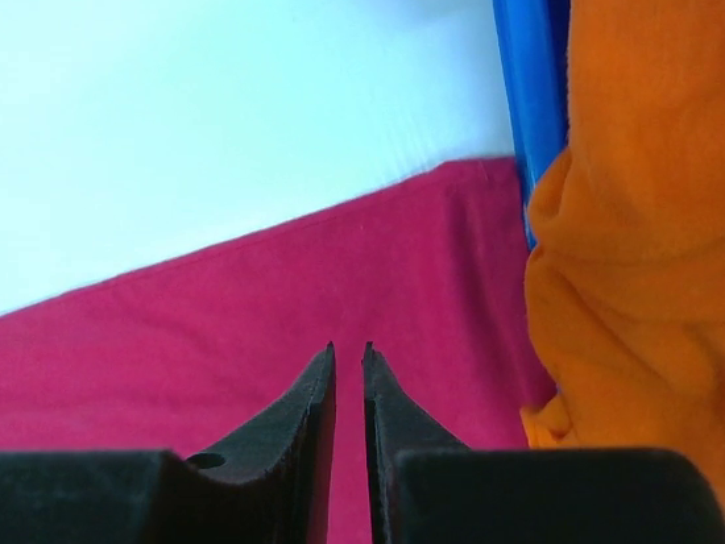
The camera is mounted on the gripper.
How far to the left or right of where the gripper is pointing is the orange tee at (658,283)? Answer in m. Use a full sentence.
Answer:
I need to move sideways to line up with the orange tee at (658,283), and the move is 0.069 meters to the right.
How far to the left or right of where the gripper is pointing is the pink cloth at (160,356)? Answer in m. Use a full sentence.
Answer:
I need to move sideways to line up with the pink cloth at (160,356), and the move is 0.105 meters to the left.
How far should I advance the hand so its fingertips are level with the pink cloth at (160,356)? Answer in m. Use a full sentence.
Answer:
The forward distance from the fingertips along the tool axis to the pink cloth at (160,356) is 0.073 meters.
